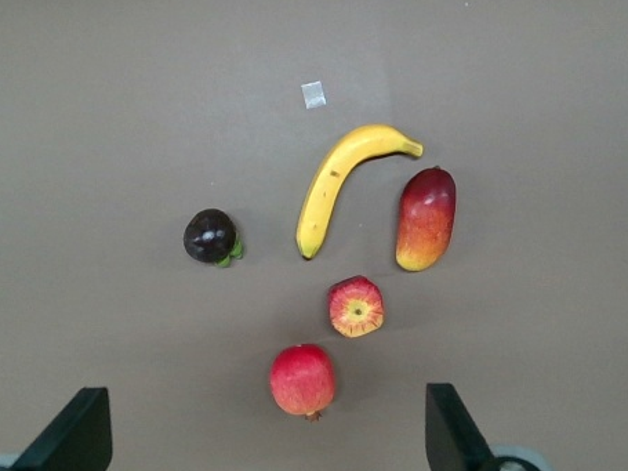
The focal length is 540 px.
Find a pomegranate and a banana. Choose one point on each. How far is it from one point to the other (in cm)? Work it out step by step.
Pomegranate: at (302, 372), depth: about 59.9 cm
Banana: at (370, 141), depth: about 62.1 cm
Difference across the image: about 27.2 cm
Depth difference = 62.1 - 59.9 = 2.2 cm
Total distance = sqrt(difference across the image^2 + depth difference^2) = sqrt(27.2^2 + 2.2^2) = 27.3 cm
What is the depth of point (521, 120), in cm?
65.1
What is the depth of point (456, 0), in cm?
64.7
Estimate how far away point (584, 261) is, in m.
0.654
